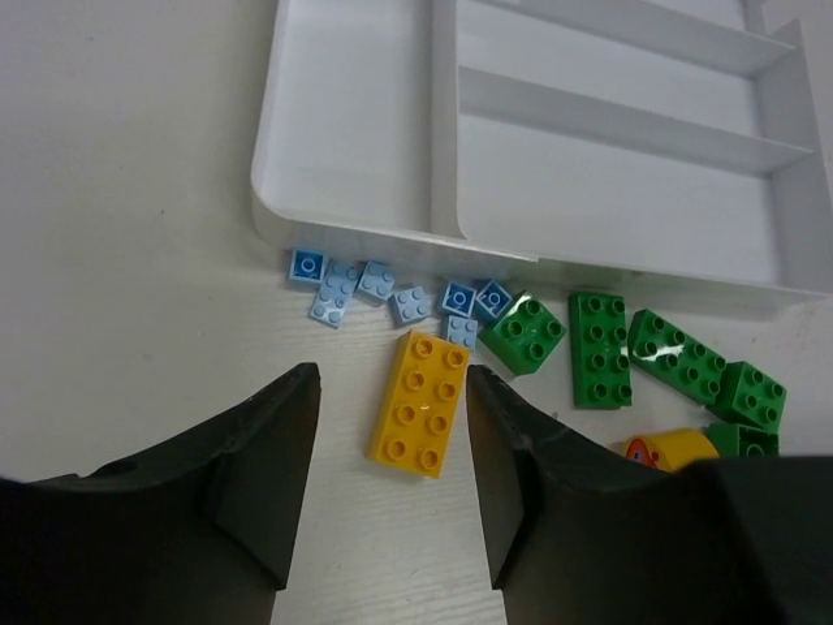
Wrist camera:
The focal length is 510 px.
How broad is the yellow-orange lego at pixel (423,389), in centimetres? about 3.3 centimetres
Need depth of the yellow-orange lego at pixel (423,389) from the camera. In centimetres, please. about 24.0 centimetres
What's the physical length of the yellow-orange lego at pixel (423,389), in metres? about 0.062 metres
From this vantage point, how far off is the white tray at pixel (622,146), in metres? about 0.329 metres
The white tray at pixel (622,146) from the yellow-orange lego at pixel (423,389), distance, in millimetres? about 215 millimetres
